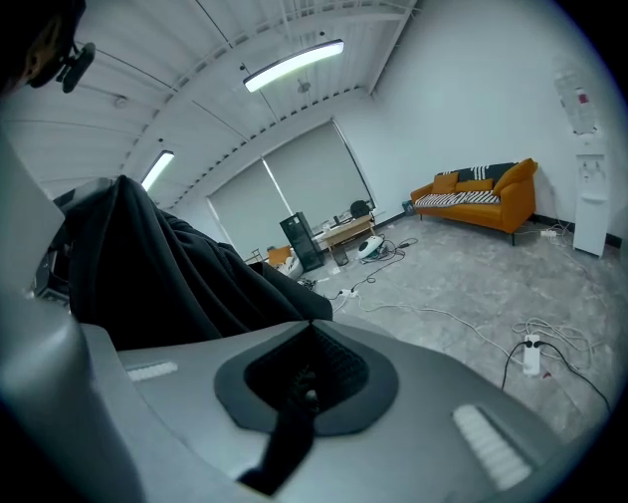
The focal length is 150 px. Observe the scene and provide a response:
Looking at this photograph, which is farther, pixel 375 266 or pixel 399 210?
pixel 399 210

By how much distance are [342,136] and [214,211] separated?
11.061ft

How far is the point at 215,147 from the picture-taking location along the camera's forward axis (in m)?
2.112

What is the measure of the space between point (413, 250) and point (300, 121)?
120.13 inches

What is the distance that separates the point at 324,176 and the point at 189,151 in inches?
100.38

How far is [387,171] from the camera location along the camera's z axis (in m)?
2.588

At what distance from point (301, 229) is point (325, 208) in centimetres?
97.1

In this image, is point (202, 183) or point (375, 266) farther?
point (202, 183)

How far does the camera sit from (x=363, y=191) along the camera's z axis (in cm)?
296.2

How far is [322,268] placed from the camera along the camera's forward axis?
2571mm

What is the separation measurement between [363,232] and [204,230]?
379.6 centimetres

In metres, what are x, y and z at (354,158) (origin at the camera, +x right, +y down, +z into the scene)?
(0.824, -1.850, 2.684)

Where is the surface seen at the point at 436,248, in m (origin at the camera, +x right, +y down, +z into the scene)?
(1.375, -0.027, 1.432)

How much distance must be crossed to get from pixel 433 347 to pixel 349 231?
6.454 feet

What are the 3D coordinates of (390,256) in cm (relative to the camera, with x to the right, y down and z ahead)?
(99.0, 6.7, 183.4)

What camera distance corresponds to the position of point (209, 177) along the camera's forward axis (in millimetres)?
2806

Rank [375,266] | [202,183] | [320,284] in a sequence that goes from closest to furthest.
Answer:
1. [375,266]
2. [320,284]
3. [202,183]

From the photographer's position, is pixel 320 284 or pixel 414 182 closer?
pixel 320 284

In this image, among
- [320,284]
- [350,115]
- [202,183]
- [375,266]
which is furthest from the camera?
[202,183]

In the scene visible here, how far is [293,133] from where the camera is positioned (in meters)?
2.537

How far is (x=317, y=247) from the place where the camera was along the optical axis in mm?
2746

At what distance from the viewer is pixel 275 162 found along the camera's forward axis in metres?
2.872

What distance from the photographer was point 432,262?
1296 millimetres
